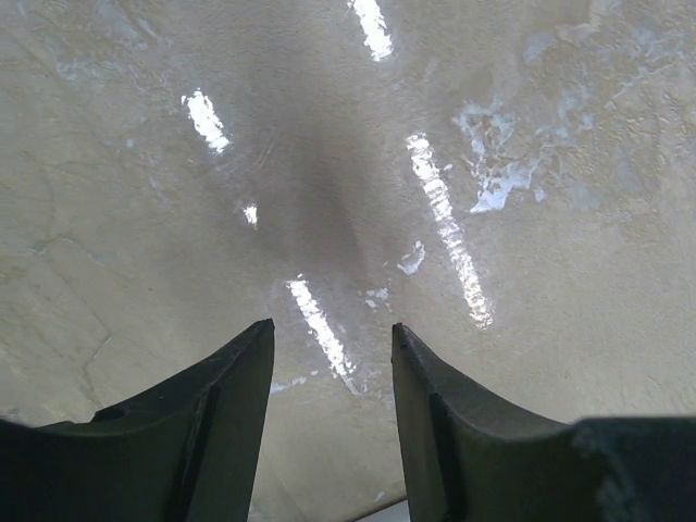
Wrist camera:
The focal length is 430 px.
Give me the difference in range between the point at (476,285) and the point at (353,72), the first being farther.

0.033 m

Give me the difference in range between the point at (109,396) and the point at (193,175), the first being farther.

0.034 m

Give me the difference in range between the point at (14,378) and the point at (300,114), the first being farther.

0.034 m

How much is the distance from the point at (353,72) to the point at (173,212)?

0.087 m

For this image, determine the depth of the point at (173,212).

0.166 m

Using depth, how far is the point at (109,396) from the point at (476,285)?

0.175 m

